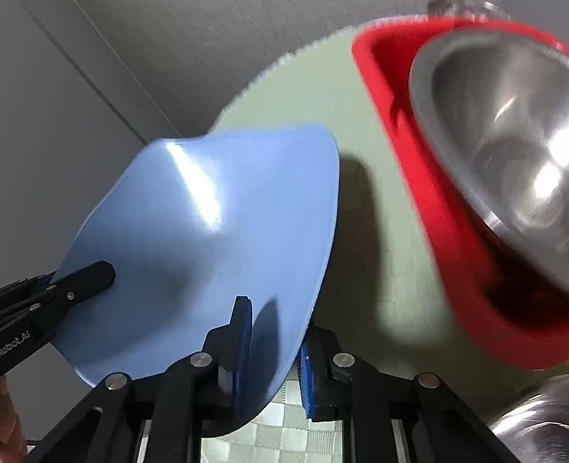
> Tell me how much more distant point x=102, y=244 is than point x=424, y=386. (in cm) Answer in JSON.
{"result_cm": 11.6}
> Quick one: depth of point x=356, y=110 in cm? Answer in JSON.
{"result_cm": 21.2}
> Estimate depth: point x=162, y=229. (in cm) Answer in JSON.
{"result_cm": 20.0}
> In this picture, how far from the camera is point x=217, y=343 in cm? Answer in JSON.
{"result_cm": 8.8}
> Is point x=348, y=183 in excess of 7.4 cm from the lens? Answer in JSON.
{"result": true}
